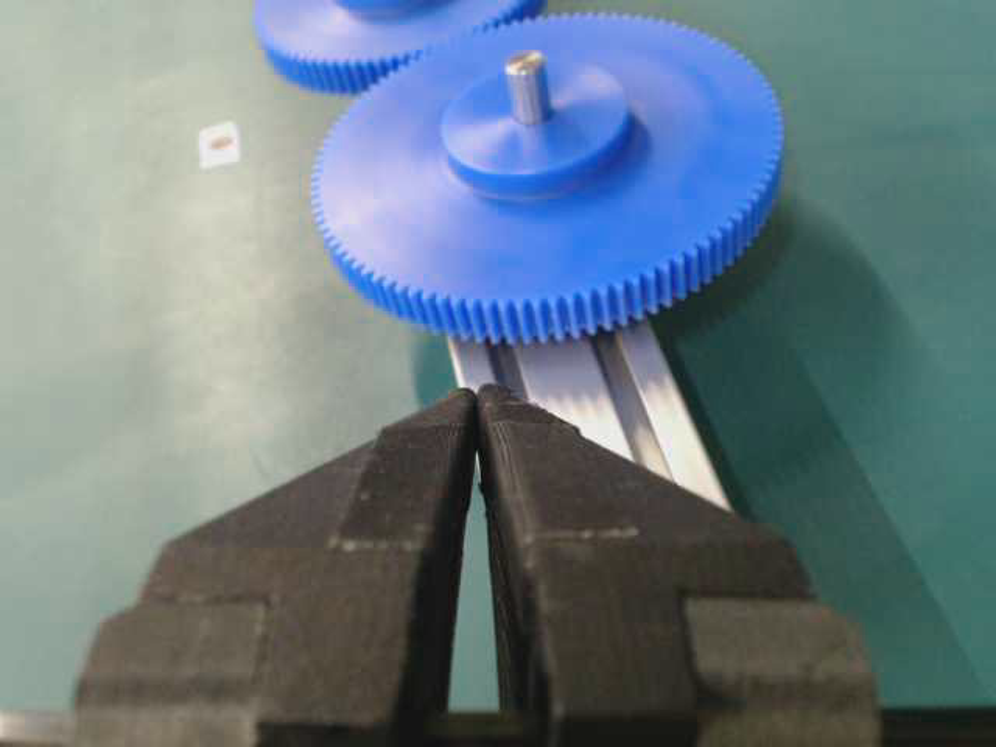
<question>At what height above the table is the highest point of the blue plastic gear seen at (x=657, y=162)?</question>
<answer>0.062 metres</answer>
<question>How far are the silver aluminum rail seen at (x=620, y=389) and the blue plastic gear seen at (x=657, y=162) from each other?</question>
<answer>0.070 metres</answer>
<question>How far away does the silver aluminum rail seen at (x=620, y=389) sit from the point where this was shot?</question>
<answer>0.309 metres</answer>
